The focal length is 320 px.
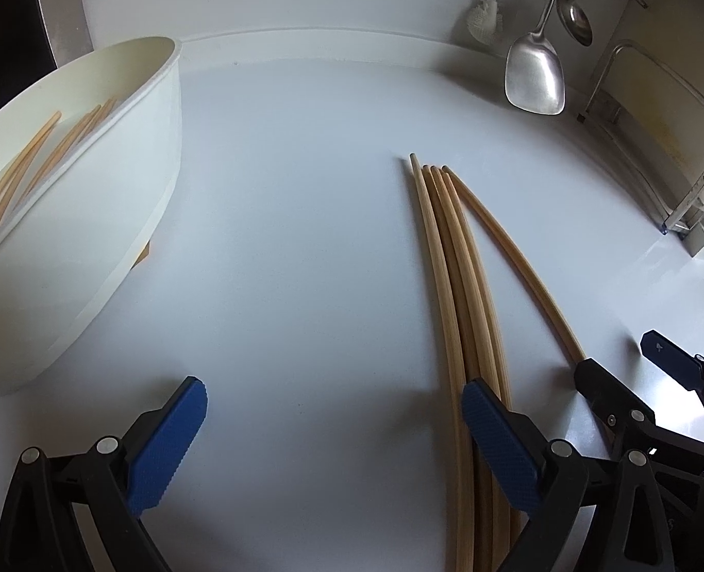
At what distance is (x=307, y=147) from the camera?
196 millimetres

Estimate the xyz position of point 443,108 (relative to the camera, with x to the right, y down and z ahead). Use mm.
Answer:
(87, -164, 253)

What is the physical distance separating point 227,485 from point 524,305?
161mm

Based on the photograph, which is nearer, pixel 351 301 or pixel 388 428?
pixel 388 428

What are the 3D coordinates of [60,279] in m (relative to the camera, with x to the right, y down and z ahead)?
(-0.104, -0.003, 0.077)

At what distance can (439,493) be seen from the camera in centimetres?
10.1

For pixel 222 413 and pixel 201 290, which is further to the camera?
pixel 201 290

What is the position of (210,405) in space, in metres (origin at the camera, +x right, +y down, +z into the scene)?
(-0.055, 0.047, 0.109)

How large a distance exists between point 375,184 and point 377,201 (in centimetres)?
1.6

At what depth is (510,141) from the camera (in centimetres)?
24.1

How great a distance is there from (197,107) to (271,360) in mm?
234

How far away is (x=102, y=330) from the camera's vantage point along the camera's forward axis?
116 millimetres

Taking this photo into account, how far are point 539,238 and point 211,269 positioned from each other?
0.19m

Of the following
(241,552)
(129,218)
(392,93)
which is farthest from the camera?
(392,93)

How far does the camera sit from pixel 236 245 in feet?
0.49

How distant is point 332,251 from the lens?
153 millimetres

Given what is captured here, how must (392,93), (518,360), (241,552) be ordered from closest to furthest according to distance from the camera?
1. (241,552)
2. (518,360)
3. (392,93)

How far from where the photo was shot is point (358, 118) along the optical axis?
22.3cm

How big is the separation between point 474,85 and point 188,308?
1.252ft

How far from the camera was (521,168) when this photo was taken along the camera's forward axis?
220 mm

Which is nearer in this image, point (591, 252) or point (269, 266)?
point (269, 266)

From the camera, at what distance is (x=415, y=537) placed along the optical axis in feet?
0.30

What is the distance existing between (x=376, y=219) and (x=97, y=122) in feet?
0.77
